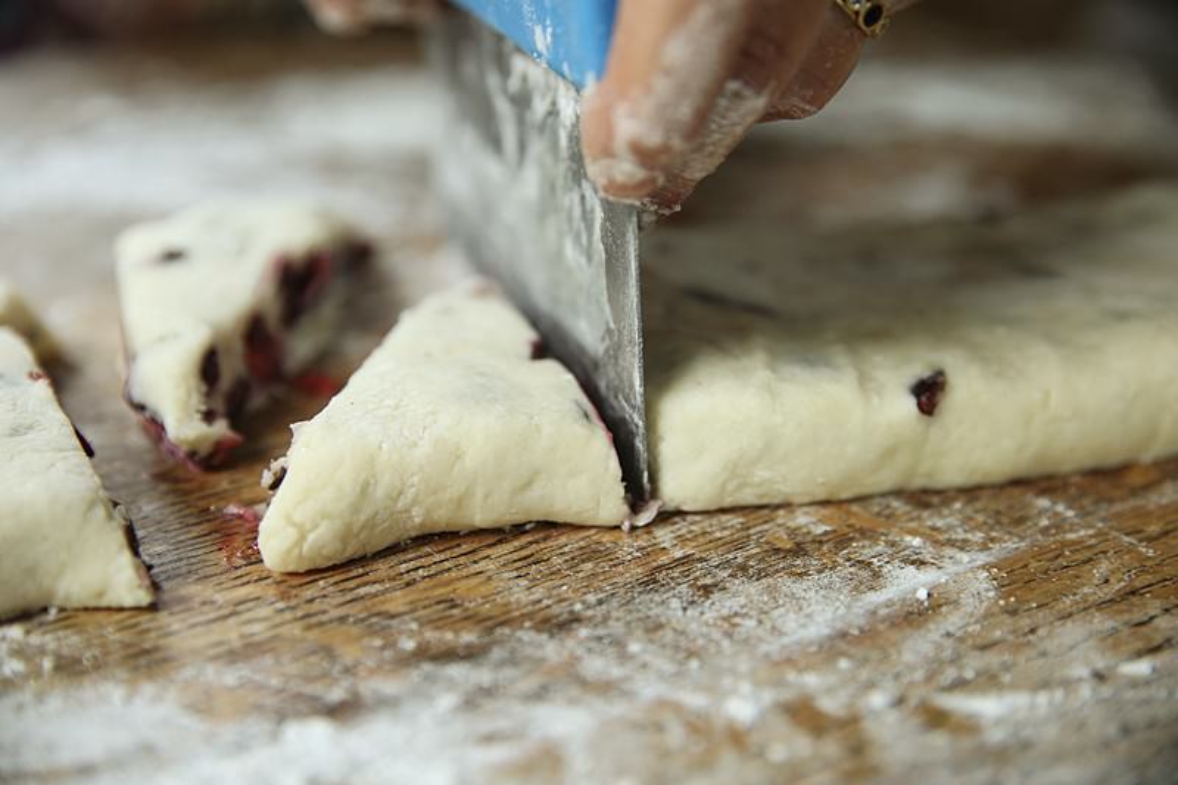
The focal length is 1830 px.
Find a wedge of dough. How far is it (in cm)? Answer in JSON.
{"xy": [443, 442], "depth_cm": 33.4}
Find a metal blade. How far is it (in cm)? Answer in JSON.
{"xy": [545, 221], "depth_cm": 37.8}
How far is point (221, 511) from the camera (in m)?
0.354
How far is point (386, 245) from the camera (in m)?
0.468
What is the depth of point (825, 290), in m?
0.396
